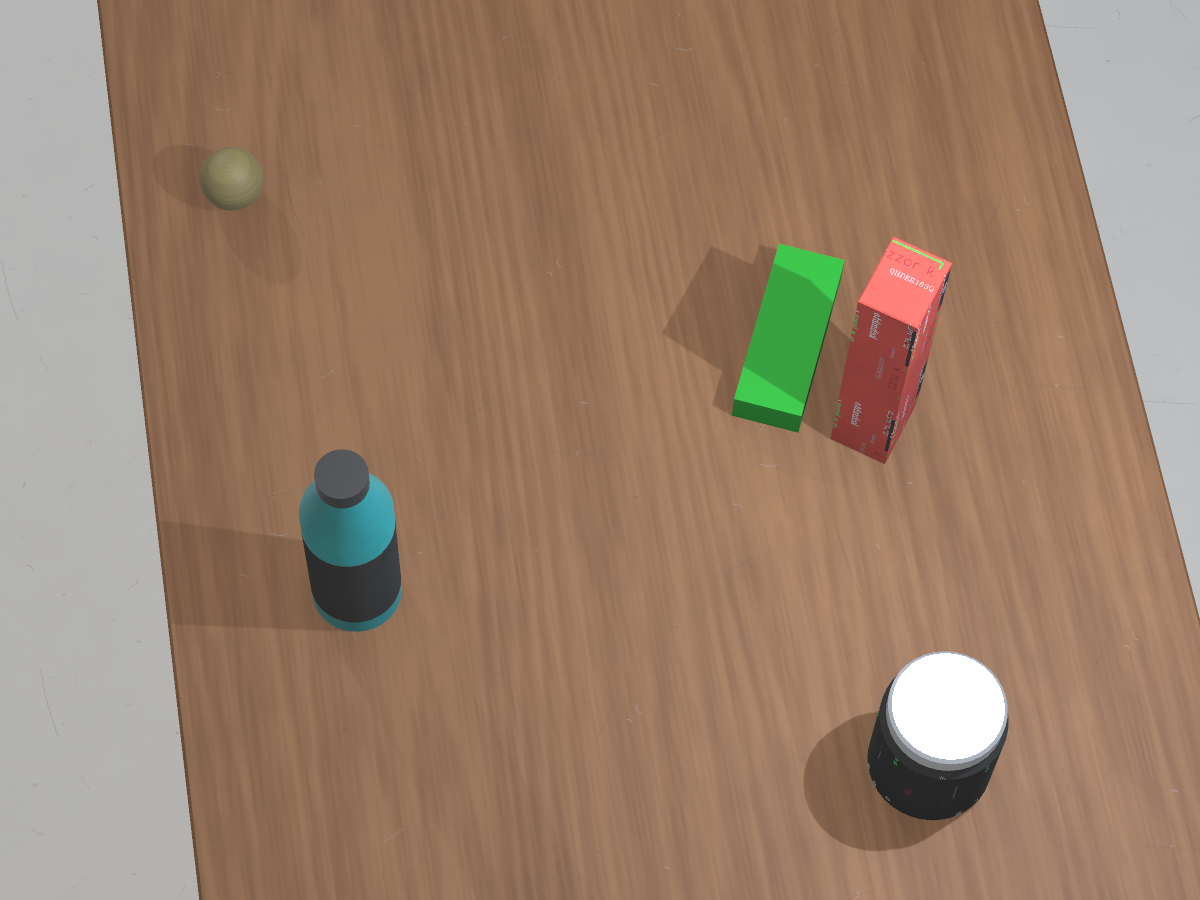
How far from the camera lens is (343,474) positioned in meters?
1.733

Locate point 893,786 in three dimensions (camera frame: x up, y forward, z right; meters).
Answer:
(-0.192, 1.802, 0.168)

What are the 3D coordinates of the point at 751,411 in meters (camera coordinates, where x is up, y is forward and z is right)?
(0.024, 1.926, 0.093)

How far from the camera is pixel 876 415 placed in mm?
1875

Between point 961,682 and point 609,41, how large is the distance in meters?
0.527

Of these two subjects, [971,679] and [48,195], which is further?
[48,195]

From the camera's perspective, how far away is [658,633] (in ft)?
6.157

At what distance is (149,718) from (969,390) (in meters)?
0.889

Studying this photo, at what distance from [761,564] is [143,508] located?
0.882 meters

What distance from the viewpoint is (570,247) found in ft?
6.515

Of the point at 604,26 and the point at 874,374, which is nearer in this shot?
the point at 874,374

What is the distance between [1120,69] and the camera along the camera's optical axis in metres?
2.836

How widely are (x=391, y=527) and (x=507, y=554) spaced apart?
0.439ft

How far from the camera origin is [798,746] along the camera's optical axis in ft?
6.064

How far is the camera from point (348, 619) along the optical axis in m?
1.856

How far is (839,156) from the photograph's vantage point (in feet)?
6.618

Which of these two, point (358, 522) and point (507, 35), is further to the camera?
point (507, 35)

